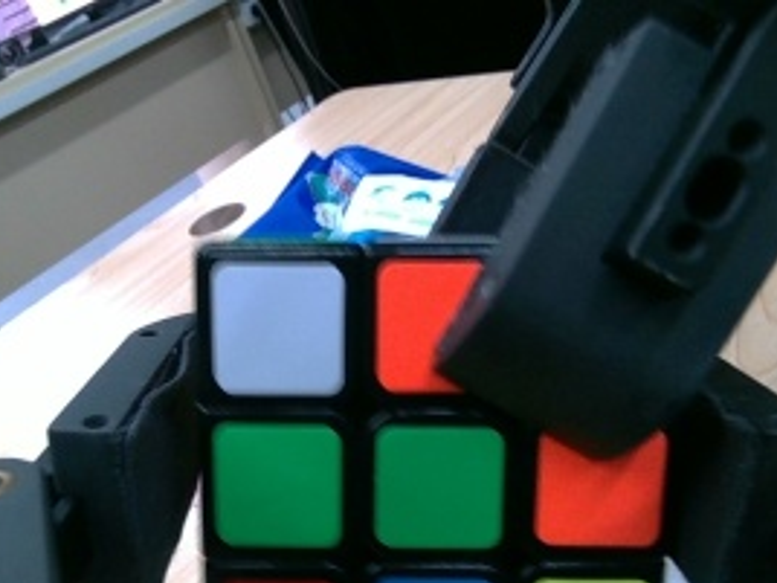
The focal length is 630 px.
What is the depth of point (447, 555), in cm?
7.6
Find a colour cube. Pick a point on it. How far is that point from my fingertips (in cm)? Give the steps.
Where the fingertips would meet: at (391, 358), depth: about 11.2 cm
Colour cube: at (433, 549), depth: about 7.6 cm
Forward = object depth - fingertip depth = 7.6 - 11.2 = -3.6 cm
Right of the fingertips: about 0.2 cm
Down from the fingertips: about 2.2 cm
Straight-line distance = sqrt(forward^2 + right^2 + down^2) = sqrt((-3.6)^2 + 0.2^2 + 2.2^2) = 4.2 cm
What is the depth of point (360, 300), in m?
0.07
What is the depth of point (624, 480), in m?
0.07
